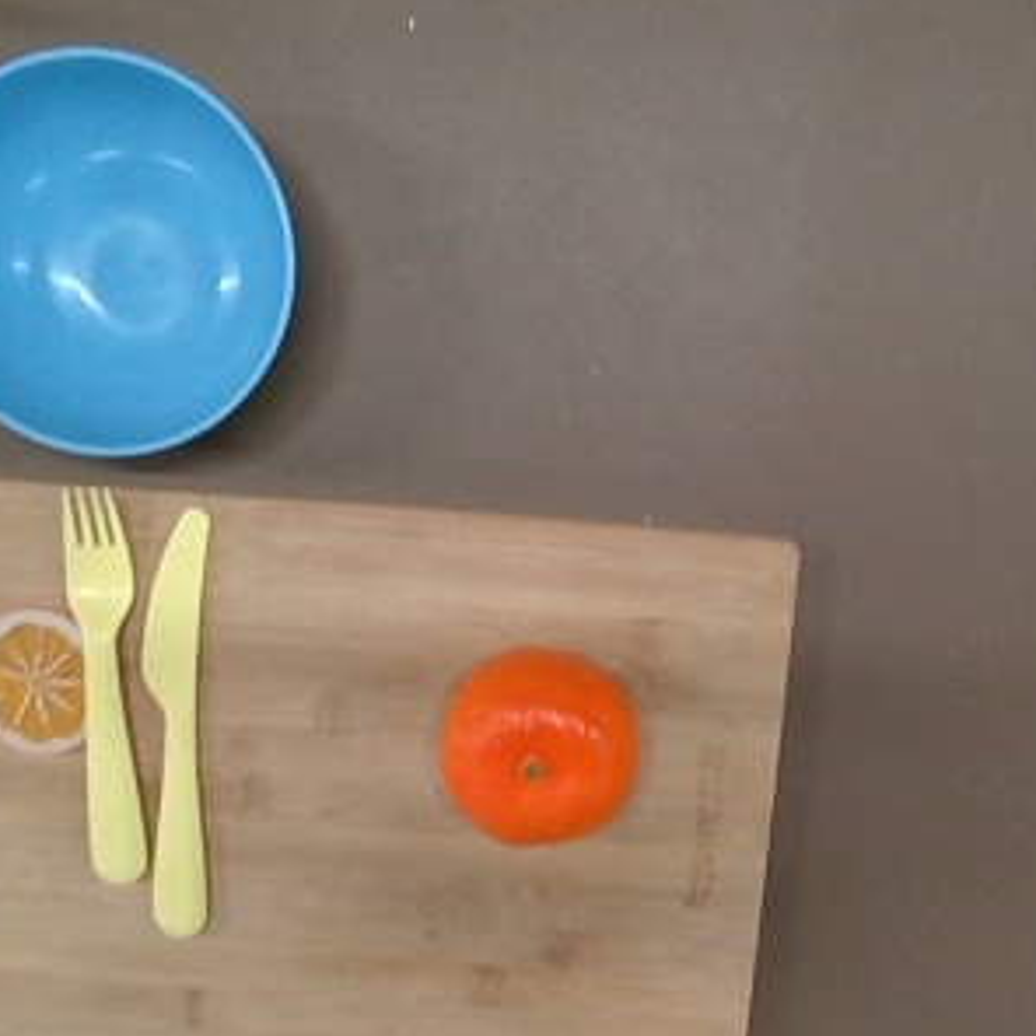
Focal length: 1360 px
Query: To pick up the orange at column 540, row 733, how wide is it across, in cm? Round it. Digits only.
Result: 7
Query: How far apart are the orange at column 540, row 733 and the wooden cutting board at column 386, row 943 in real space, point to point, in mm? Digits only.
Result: 135
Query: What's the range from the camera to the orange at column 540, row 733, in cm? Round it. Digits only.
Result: 49
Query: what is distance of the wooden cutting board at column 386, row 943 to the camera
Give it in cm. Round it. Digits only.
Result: 56
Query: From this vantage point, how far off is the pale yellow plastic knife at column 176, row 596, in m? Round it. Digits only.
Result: 0.53
